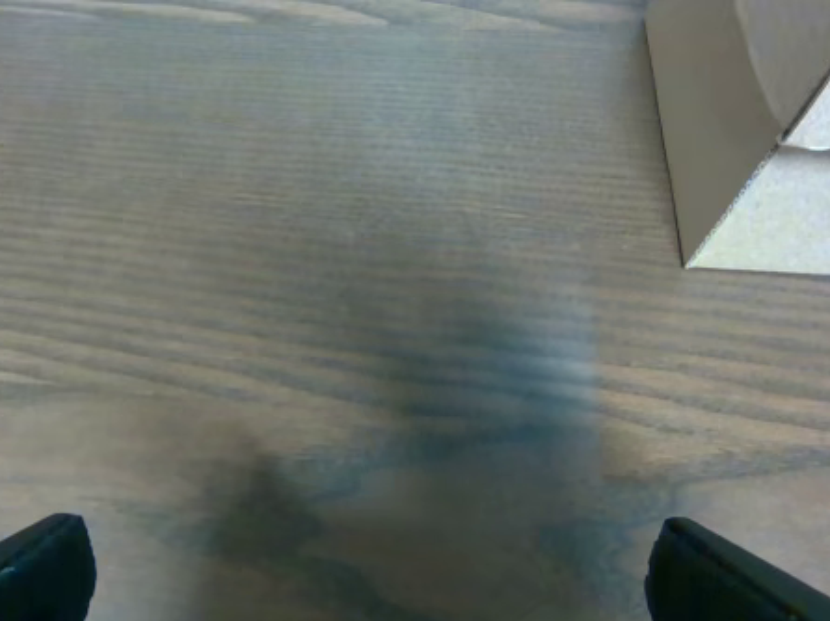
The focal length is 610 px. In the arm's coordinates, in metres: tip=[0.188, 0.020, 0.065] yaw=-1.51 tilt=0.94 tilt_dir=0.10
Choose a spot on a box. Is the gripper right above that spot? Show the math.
Box: at (804, 84)
Spot straight below the gripper: (373, 591)
Gap right in the image ≈ 0.102 m
Gap up in the image ≈ 0.103 m
Image right, in the arm's axes = (cos(yaw), sin(yaw)) = (cos(-1.51), sin(-1.51)) = (0.061, -0.998)
Image up, in the arm's axes = (-sin(yaw), cos(yaw)) = (0.998, 0.061)
Move = gap right × image right + gap up × image up = 0.102 × (0.061, -0.998) + 0.103 × (0.998, 0.061) = (0.109, -0.096) m
Target = tip + move = (0.188, 0.020) + (0.109, -0.096) = (0.297, -0.076) m
Length of the move = √(0.109² + (-0.096)²) = 0.145 m
Lined up (within 0.02 m)? 0.145 ≥ 0.02, so no
